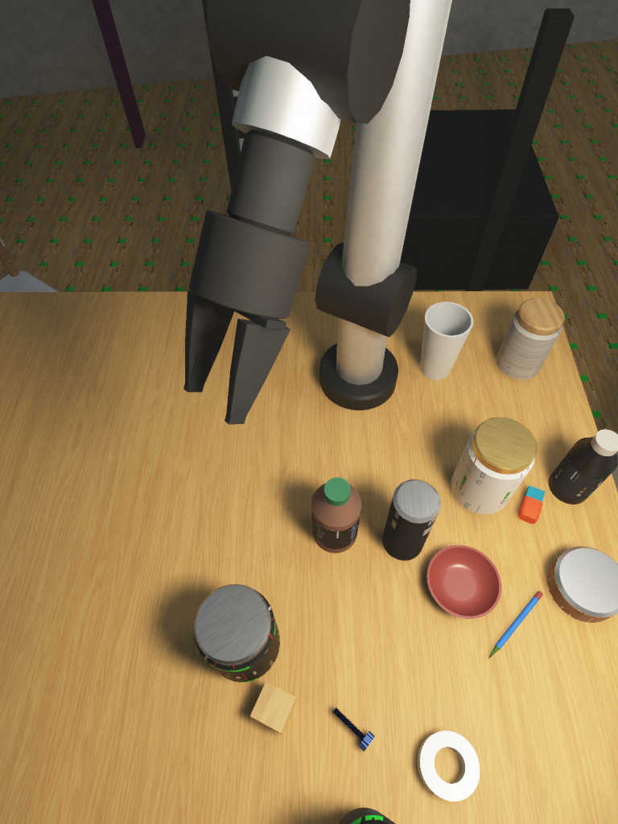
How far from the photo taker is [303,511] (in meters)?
0.73

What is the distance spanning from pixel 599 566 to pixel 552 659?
0.12 metres

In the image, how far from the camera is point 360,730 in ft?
1.93

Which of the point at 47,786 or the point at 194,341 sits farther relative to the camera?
the point at 47,786

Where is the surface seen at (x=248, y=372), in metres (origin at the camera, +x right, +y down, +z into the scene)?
(-0.045, -0.029, 0.398)

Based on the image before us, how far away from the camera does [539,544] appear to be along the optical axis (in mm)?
702

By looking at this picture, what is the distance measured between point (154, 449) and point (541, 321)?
0.59 m

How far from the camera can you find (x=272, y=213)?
0.37 meters

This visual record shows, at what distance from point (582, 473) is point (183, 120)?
3.15 m

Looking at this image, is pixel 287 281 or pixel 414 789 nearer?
pixel 287 281

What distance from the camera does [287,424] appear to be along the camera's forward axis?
31.96 inches

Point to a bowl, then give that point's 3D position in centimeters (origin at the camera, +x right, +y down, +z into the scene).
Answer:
(464,582), at (19.5, 21.3, 67.2)

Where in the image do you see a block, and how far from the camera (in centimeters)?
[273, 708], 57.1 centimeters

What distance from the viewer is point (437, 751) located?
561mm

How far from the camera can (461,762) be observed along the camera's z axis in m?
0.57

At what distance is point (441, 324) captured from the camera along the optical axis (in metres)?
0.82

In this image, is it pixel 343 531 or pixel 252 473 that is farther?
pixel 252 473

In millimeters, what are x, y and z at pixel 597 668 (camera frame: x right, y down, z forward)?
(332, 295, 619)

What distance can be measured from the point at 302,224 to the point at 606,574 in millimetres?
2204
